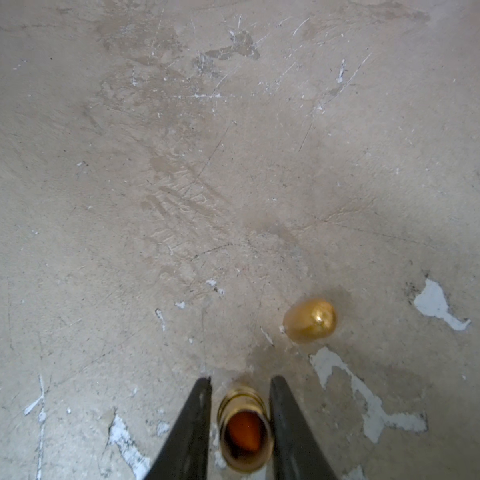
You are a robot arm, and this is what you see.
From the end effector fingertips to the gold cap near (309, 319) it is 4.1 cm.
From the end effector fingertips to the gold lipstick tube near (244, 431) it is 1.4 cm.
